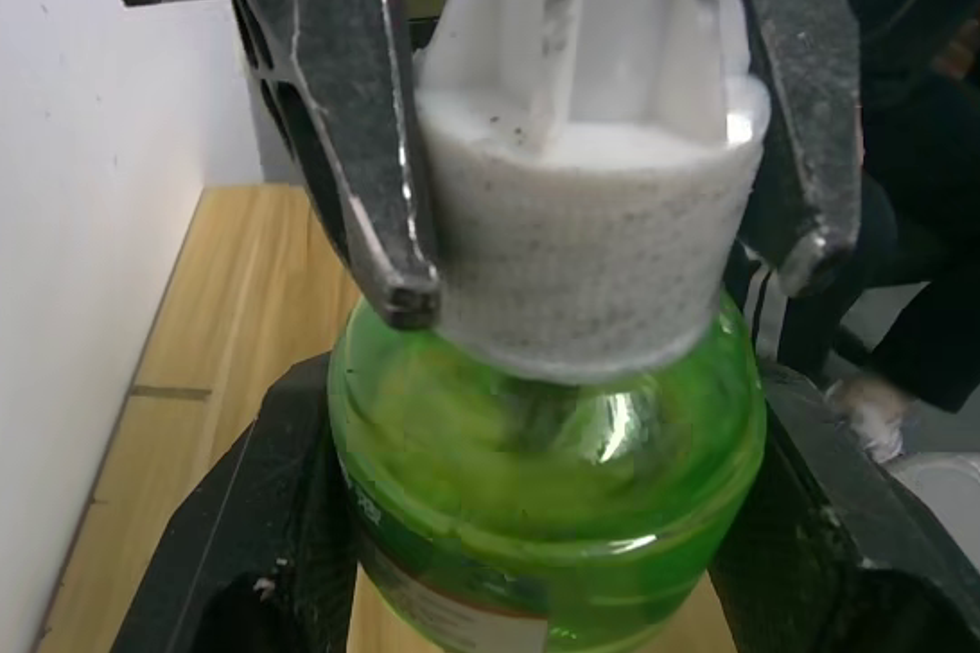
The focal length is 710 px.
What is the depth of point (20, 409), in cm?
29.3
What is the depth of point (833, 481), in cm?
6.2
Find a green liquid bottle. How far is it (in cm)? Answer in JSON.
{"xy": [542, 519], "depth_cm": 5.8}
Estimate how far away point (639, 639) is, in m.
0.071
